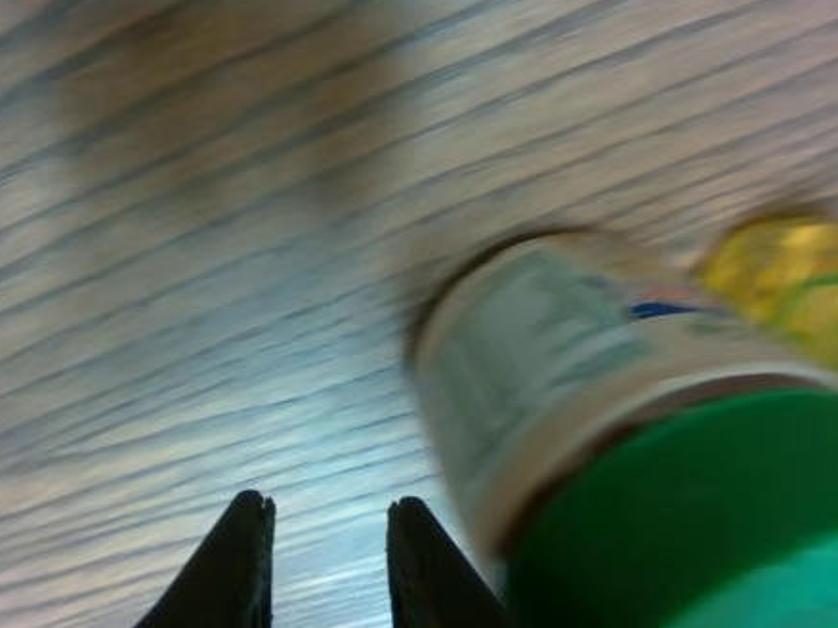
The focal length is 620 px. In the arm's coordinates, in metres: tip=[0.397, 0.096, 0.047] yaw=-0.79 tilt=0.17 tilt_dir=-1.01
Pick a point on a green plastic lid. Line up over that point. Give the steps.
Green plastic lid: pixel (758, 527)
Spot straight below the gripper: (310, 351)
Offset right in the image ≈ 0.045 m
Offset up in the image ≈ 0.017 m, after correcting for the viewing angle (in raw pixels, the point is below the landing spot)
Image right, in the arm's axes = (cos(yaw), sin(yaw)) = (cos(-0.79), sin(-0.79)) = (0.704, -0.710)
Image up, in the arm's axes = (-sin(yaw), cos(yaw)) = (0.710, 0.704)
Move = offset right · image right + offset up · image up = 0.045 · (0.704, -0.710) + 0.017 · (0.710, 0.704) = (0.044, -0.020) m
Target = tip + move = (0.397, 0.096) + (0.044, -0.020) = (0.441, 0.076) m
Length of the move = √(0.044² + (-0.020)²) = 0.048 m
Lined up already (within 0.02 m)? 0.048 ≥ 0.02, so no
